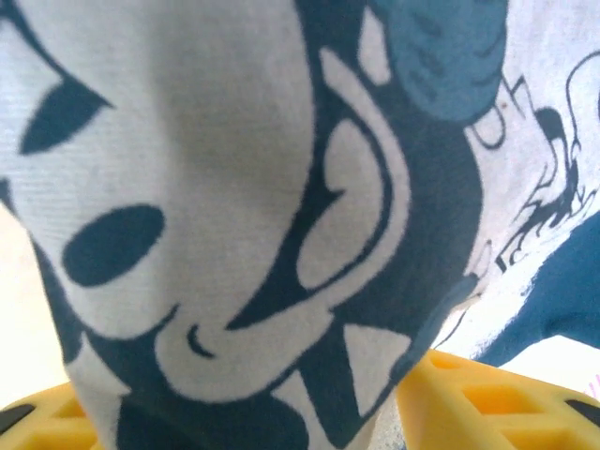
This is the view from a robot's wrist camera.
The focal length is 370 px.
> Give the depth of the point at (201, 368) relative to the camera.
It's 5.4 centimeters away.
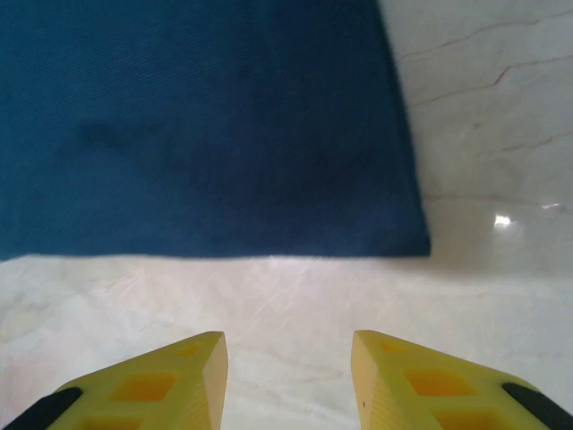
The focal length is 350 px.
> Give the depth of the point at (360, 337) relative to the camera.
It's 8.5 centimeters away.
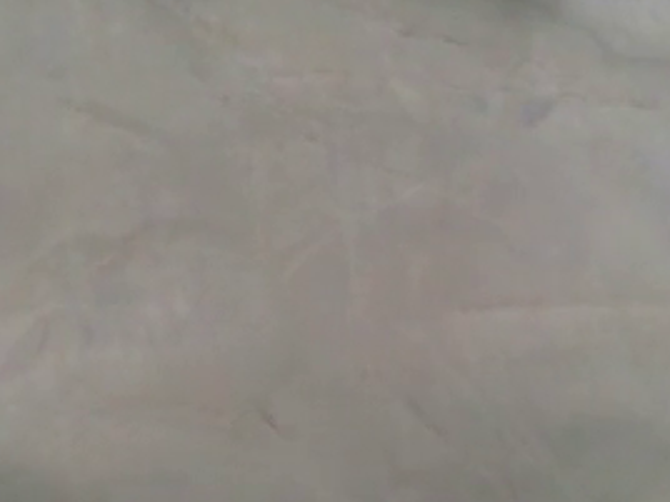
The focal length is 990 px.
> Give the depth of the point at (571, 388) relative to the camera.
It's 16.5 centimeters away.
